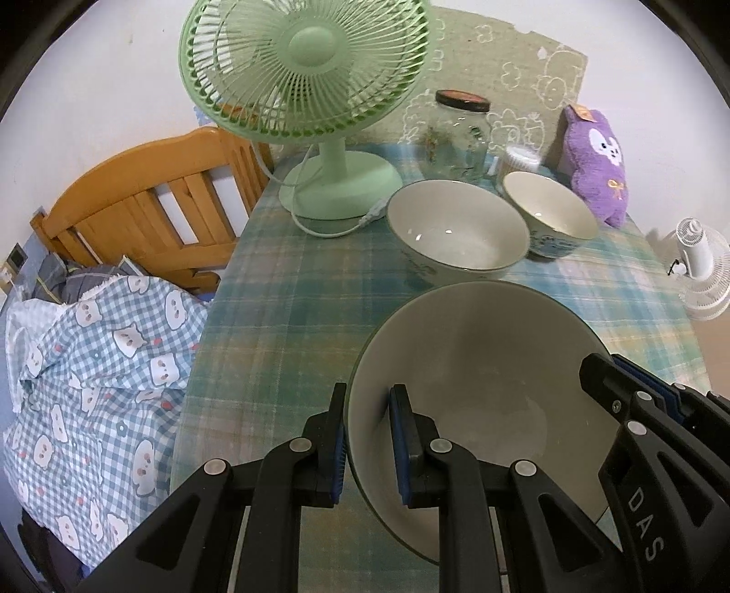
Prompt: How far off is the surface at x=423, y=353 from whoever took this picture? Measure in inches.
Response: Around 5.1 inches.

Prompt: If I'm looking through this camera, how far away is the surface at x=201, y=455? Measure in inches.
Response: 7.0 inches from the camera.

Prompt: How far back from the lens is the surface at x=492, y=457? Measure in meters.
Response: Its depth is about 0.129 meters.

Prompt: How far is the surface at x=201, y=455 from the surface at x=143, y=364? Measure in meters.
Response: Roughly 0.420 meters in a straight line.

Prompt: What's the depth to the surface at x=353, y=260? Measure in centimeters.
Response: Roughly 28.5 centimeters.

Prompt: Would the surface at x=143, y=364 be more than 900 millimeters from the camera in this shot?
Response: no

